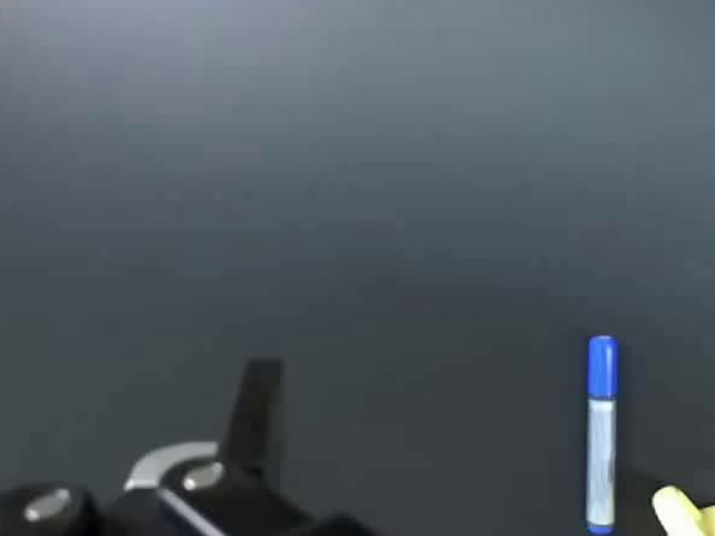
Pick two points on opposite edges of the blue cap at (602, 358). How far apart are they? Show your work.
True size ≈ 4.0 cm
Edge pixels: (602, 335), (602, 398)
Apparent size = 398 − 335 = 63 px
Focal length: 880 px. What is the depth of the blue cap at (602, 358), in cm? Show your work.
Depth = focal length × true size / apparent size = 880 × 4.0 / 63 = 55.9 cm
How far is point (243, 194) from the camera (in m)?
0.60
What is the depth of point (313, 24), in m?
0.57
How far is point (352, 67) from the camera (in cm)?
57.3
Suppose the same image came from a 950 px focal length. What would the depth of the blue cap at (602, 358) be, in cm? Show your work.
Depth = focal length × true size / apparent size = 950 × 4.0 / 63 = 60.3 cm
